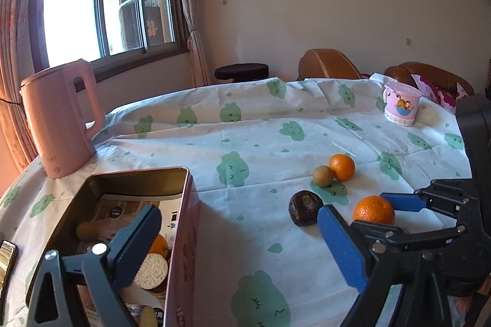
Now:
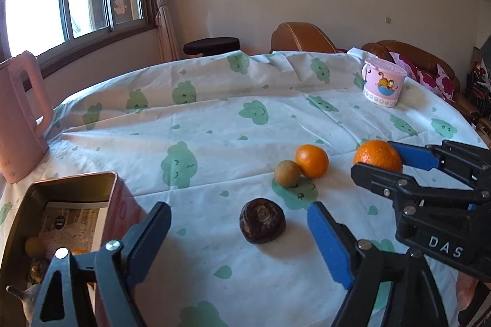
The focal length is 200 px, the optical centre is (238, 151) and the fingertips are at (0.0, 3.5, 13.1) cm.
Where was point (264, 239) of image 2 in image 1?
[308, 222]
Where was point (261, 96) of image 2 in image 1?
[297, 118]
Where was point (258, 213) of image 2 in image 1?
[303, 200]
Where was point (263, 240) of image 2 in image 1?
[308, 222]
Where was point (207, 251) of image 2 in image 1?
[261, 232]
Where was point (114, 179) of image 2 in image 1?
[185, 173]
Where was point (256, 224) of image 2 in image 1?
[302, 208]
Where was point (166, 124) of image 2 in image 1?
[216, 138]
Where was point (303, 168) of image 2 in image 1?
[335, 172]
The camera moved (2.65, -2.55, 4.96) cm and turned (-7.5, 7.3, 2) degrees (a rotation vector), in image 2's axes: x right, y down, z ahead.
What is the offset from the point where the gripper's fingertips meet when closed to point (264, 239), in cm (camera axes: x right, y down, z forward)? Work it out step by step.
In image 1: (308, 222)
Lens distortion: small
Corrected for the turn = (308, 222) rotated by (7.5, -7.3, -2) degrees = (280, 190)
Disparity in y = 190 - 239 = -49 px
Pixels from centre = 190 - 151 = 39 px
Depth = (focal length * move down - pixels from centre * move ahead) / disparity = (200 * (-2.55) - 39 * 4.96) / (-49) = (-510 - 193.44) / (-49) = -703.44 / (-49) = 14.4 cm
Right of the camera: about 2.0 cm
Down from the camera: about 6.9 cm
From the fingertips = (right, down, depth) - fingertips = (2.0, 6.9, 14.4) - (0.0, 3.5, 13.1) = (2.0, 3.4, 1.3) cm
Between the fingers? no
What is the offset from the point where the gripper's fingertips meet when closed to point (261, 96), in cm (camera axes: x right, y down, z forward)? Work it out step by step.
In image 1: (297, 118)
Lens distortion: small
Corrected for the turn = (297, 118) rotated by (7.5, -7.3, -2) degrees = (270, 90)
Disparity in x = 270 - 261 = 9 px, too small to triangulate
Estimated depth: about 34.4 cm
Right of the camera = (x - centre x) * depth / focal length = (261 - 238) * 34.4 / 200 = 4.0 cm
Down from the camera = (y - centre y) * depth / focal length = (96 - 151) * 34.4 / 200 = -9.5 cm
From the fingertips = (right, down, depth) - fingertips = (4.0, -9.5, 34.4) - (0.0, 3.5, 13.1) = (4.0, -13.0, 21.3) cm
Between the fingers? no
